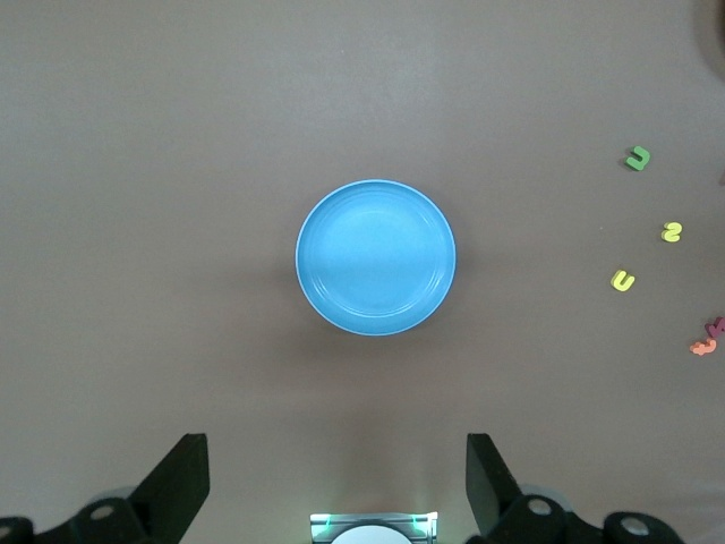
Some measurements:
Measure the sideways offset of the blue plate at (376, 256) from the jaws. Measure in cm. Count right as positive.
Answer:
2.3
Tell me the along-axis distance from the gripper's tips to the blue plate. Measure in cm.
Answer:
40.0
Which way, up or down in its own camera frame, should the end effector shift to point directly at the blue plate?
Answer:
up
